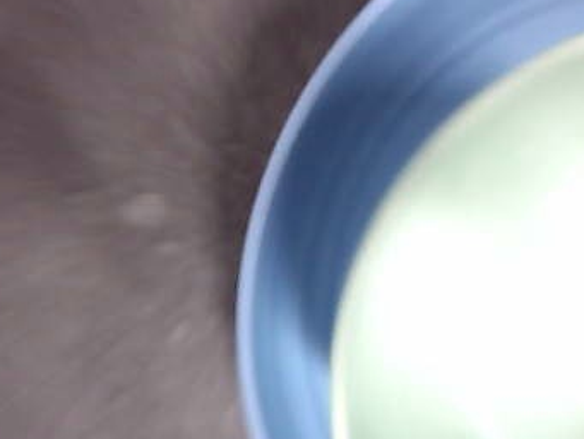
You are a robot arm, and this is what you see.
[INFO] range to the surface at [232, 69]: 19.1cm
[INFO] the surface at [452, 357] range from camera: 18.4cm
[INFO] estimated depth of the surface at [84, 371]: 20.1cm
[INFO] distance from camera to the surface at [148, 108]: 19.3cm
[INFO] the surface at [5, 108] depth (from camera): 19.4cm
[INFO] the surface at [350, 76] z-depth: 17.3cm
[INFO] camera depth of the surface at [67, 88]: 19.3cm
